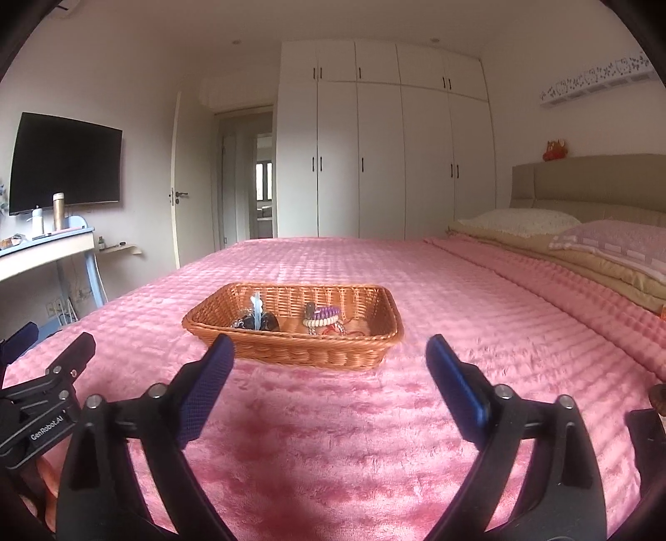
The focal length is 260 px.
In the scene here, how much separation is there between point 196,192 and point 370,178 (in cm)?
179.2

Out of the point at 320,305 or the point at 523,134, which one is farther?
the point at 523,134

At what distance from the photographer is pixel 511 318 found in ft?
1.383

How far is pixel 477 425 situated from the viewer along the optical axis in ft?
0.198

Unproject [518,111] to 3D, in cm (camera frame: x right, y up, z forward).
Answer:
(159.2, 136.8, 143.6)

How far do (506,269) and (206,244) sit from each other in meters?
2.798

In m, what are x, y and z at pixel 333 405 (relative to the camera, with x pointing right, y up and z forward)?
(0.001, -0.141, 0.244)

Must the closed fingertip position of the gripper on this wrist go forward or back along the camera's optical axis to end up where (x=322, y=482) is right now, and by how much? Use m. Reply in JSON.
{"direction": "forward", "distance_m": 0.021}

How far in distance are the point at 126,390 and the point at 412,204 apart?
7.418 feet

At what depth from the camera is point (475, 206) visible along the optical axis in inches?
82.63

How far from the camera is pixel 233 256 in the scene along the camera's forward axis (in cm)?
101.4

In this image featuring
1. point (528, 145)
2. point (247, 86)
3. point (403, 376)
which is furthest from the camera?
point (247, 86)

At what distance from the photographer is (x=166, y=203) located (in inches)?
76.05

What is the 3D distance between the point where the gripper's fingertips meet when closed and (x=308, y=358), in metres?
0.189

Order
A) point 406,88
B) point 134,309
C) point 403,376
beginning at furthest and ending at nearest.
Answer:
point 406,88
point 134,309
point 403,376

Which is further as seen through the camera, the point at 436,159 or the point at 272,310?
the point at 436,159

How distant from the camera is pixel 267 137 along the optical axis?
3.955m

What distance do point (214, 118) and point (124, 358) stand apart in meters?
3.214

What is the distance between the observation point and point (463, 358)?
31.7 cm

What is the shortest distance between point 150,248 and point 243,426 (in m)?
2.184

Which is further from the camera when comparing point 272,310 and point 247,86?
point 247,86

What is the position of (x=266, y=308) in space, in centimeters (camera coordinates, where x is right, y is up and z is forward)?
(-12.0, -6.9, 45.4)

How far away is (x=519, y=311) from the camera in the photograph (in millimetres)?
444

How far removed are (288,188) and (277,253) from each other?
124.5 centimetres

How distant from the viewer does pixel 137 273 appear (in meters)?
1.629

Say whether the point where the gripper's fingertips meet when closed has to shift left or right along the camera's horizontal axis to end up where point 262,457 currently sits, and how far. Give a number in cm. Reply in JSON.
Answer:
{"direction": "left", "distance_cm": 6.1}

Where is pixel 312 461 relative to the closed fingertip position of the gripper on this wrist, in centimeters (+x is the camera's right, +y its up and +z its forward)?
(-1.8, -12.3, 4.3)
